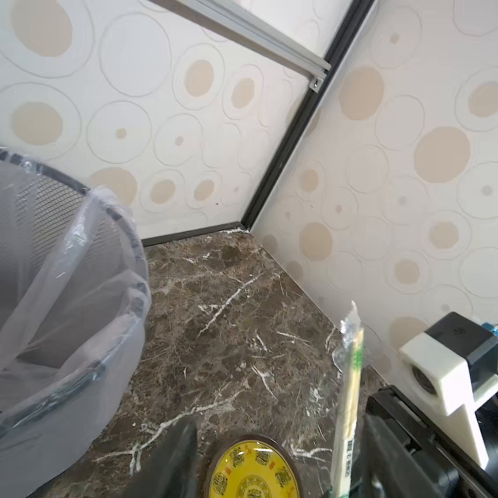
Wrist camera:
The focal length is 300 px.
Query: How far laterally do the gripper fingers have to travel to be aligned with the translucent bag at x=4, y=289?
Result: 27.4 centimeters left.
Query: After going 40 centimeters forward, am I still short of the translucent bag at x=4, y=289? Yes or no?
Result: No.
